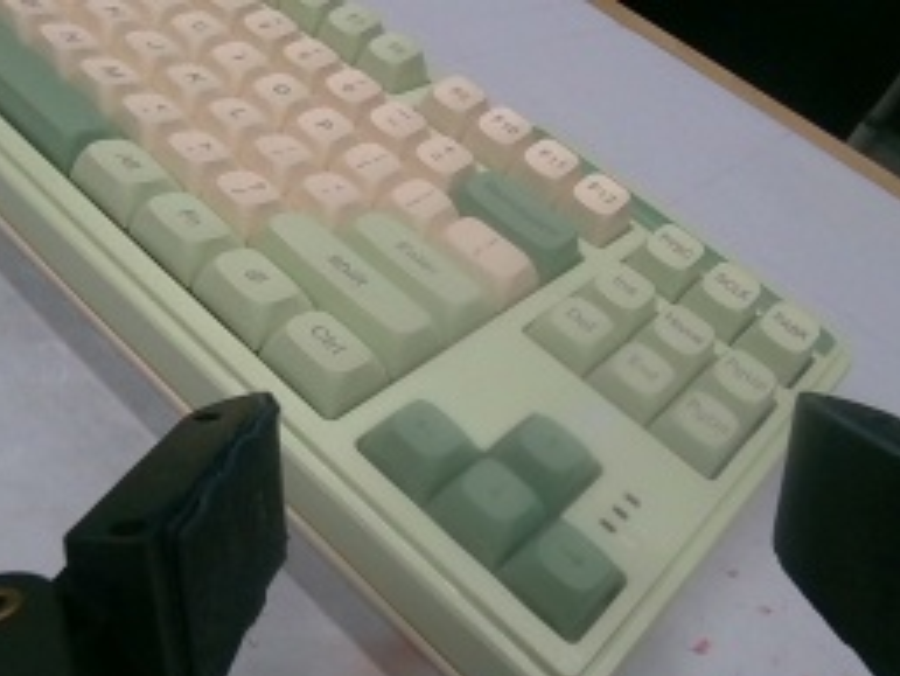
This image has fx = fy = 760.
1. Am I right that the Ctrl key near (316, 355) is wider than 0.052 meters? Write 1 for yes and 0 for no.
0
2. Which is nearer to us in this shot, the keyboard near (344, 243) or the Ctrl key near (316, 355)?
The Ctrl key
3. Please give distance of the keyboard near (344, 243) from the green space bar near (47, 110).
0.079 meters
